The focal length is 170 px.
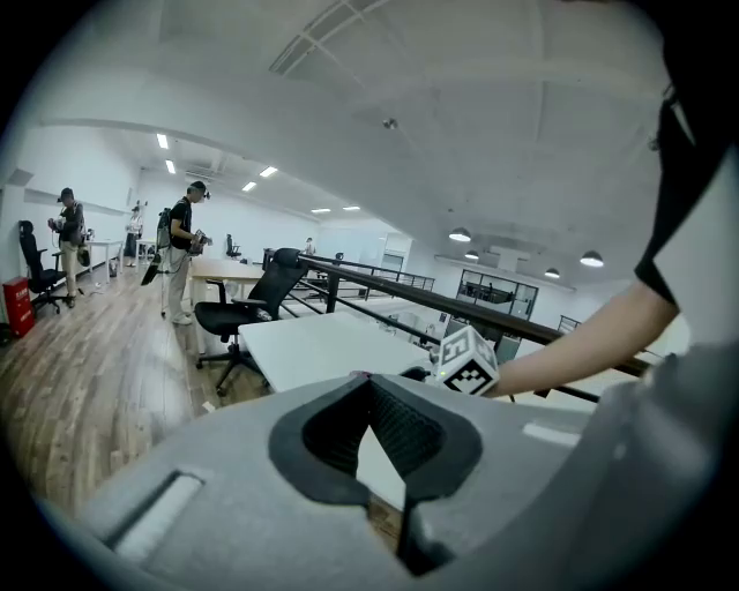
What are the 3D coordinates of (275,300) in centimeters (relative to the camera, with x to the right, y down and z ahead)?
(-64.7, 3.5, 113.6)

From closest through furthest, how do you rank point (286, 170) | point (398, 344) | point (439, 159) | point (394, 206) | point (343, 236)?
1. point (398, 344)
2. point (286, 170)
3. point (439, 159)
4. point (394, 206)
5. point (343, 236)

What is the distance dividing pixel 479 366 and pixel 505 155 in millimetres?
3180

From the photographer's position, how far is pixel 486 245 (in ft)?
14.49

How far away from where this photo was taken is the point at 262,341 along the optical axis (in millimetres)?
502

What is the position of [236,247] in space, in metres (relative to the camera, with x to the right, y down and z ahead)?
(-3.127, -1.146, 3.487)

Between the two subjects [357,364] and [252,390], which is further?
[252,390]

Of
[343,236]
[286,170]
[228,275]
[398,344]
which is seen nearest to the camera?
[398,344]

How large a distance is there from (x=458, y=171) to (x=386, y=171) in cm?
120.7

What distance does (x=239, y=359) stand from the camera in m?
1.04

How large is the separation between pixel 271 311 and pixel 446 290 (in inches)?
198.00

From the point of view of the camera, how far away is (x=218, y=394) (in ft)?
2.60

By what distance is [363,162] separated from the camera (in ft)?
6.88

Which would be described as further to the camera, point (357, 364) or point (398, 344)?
point (398, 344)

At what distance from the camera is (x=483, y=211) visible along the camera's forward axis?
317.2 cm

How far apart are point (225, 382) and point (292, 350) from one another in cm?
91.1

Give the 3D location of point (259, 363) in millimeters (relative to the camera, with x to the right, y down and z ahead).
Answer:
(-293, 182, 408)

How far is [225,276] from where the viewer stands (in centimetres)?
110.2

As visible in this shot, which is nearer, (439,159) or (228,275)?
(228,275)

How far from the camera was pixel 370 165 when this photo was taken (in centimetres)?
218.6

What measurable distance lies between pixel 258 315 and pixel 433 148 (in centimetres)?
296.9

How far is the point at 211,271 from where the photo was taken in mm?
1100

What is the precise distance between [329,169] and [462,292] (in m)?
4.90
